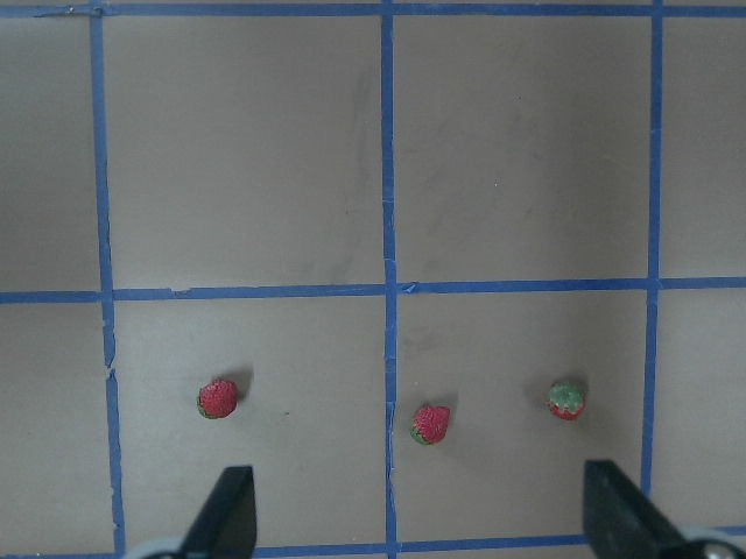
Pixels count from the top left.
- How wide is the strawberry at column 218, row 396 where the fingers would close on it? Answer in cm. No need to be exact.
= 3
